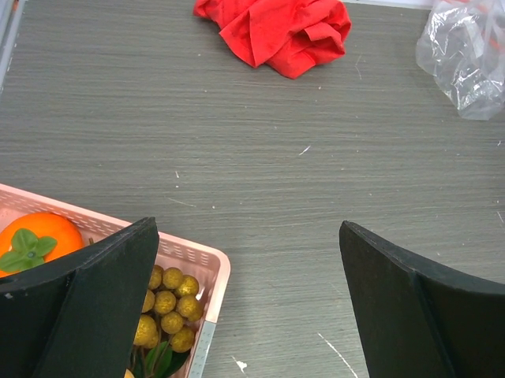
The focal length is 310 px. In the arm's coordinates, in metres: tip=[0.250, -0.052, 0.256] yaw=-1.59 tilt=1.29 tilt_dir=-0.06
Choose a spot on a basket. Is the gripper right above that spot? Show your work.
Basket: at (206, 263)
Going straight down, the gripper lands at: (226, 273)
Gap right in the image ≈ -0.020 m
Gap up in the image ≈ 0.019 m
Image right, in the arm's axes = (cos(yaw), sin(yaw)) = (cos(-1.59), sin(-1.59)) = (-0.019, -1.000)
Image up, in the arm's axes = (-sin(yaw), cos(yaw)) = (1.000, -0.019)
Move = gap right × image right + gap up × image up = -0.020 × (-0.019, -1.000) + 0.019 × (1.000, -0.019) = (0.019, 0.020) m
Goal = tip + move = (0.250, -0.052) + (0.019, 0.020) = (0.269, -0.032) m
Distance to move = √(0.019² + 0.020²) = 0.028 m
Lined up (within 0.02 m)? 0.028 ≥ 0.02, so no
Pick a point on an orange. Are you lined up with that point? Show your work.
Orange: at (55, 226)
Going straight down, the gripper lands at: (226, 273)
Gap right in the image ≈ -0.175 m
Gap up in the image ≈ 0.045 m
Image right, in the arm's axes = (cos(yaw), sin(yaw)) = (cos(-1.59), sin(-1.59)) = (-0.019, -1.000)
Image up, in the arm's axes = (-sin(yaw), cos(yaw)) = (1.000, -0.019)
Move = gap right × image right + gap up × image up = -0.175 × (-0.019, -1.000) + 0.045 × (1.000, -0.019) = (0.048, 0.174) m
Goal = tip + move = (0.250, -0.052) + (0.048, 0.174) = (0.298, 0.122) m
Distance to move = √(0.048² + 0.174²) = 0.180 m
Lined up (within 0.02 m)? 0.180 ≥ 0.02, so no
